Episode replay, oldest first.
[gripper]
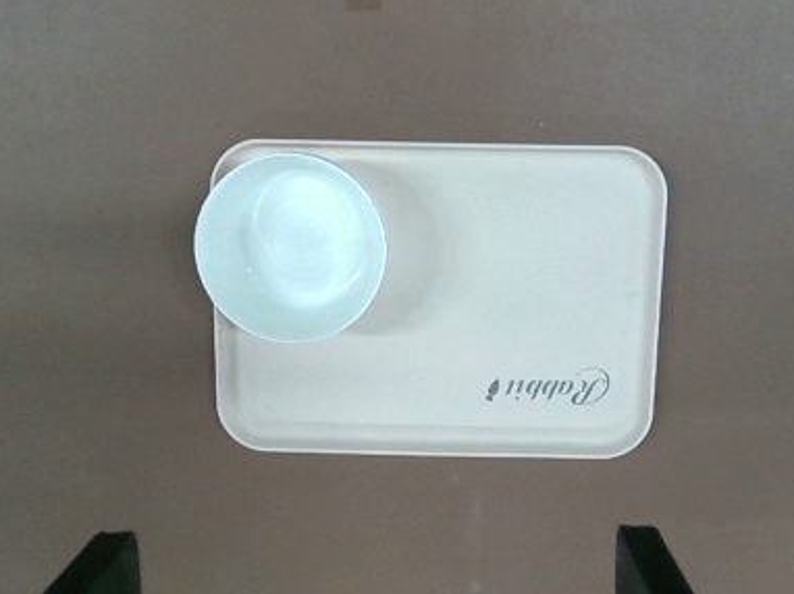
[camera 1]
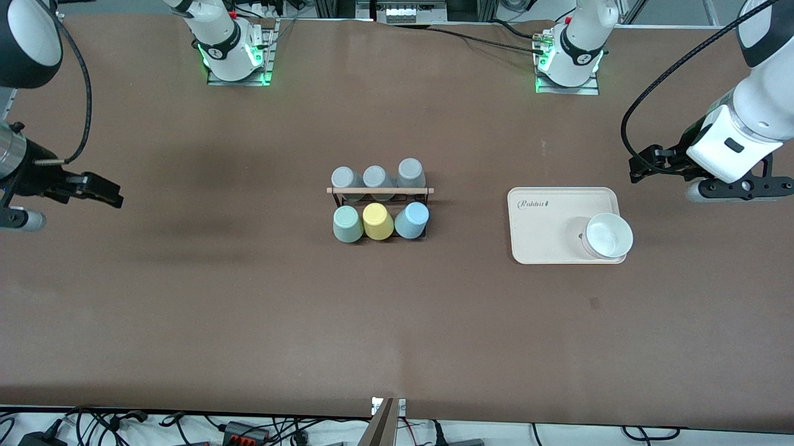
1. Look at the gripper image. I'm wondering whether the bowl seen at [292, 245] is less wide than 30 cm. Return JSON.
{"estimate": true}
